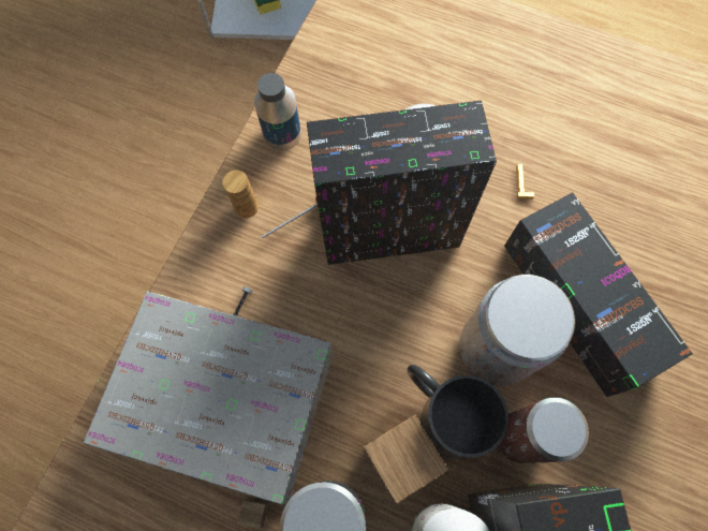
Does the spot at pixel (x=49, y=9) lie beyond 300 cm of the camera? (Y/N)

N.

Does the cube at (x=406, y=459) lie beyond 90 cm of the camera? (Y/N)

N.

Does the mug at (x=461, y=414) lie beyond 30 cm of the camera? (Y/N)

Y.

Does the spot at pixel (x=241, y=450) lie beyond 40 cm of the camera? (Y/N)

Y.

Does the spot at pixel (x=465, y=96) lie beyond 190 cm of the camera? (Y/N)

N.

Does the hex key at (x=521, y=185) lie beyond 40 cm of the camera? (Y/N)

Y.

